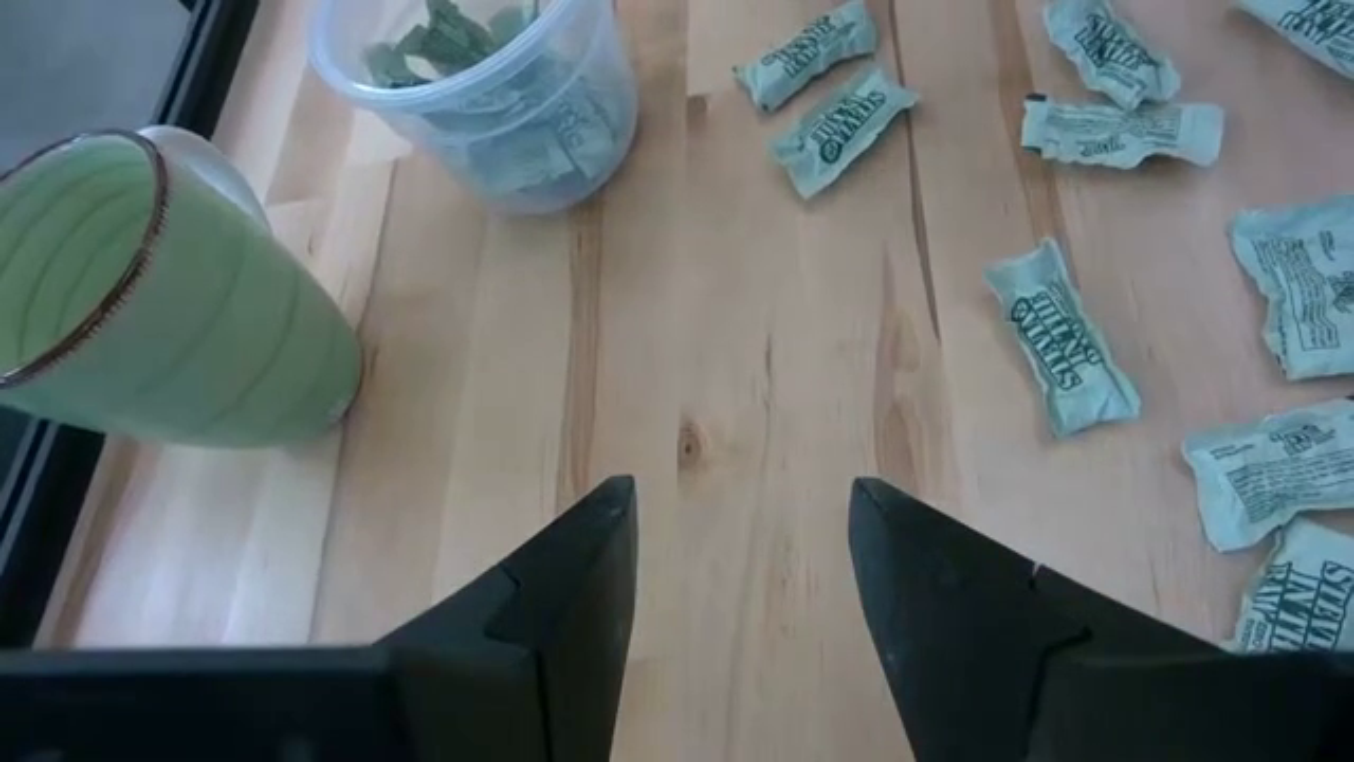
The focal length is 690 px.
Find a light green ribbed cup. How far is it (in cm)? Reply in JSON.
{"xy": [180, 341], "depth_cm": 19.8}
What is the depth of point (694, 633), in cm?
20.8
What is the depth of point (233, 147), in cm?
36.3
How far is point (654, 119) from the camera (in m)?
0.289
